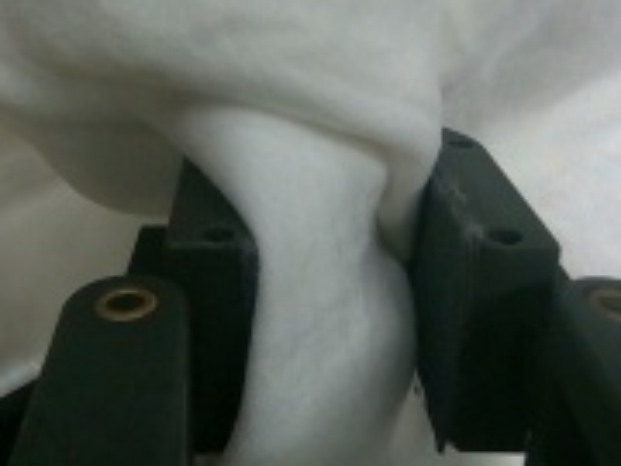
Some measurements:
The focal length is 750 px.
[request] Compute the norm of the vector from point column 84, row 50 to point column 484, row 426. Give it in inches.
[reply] 2 in
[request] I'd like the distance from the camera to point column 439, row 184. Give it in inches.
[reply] 3 in
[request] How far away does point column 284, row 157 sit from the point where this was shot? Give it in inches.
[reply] 3 in
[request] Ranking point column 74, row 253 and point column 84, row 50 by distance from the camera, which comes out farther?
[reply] Point column 74, row 253
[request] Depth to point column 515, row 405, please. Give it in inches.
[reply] 3 in
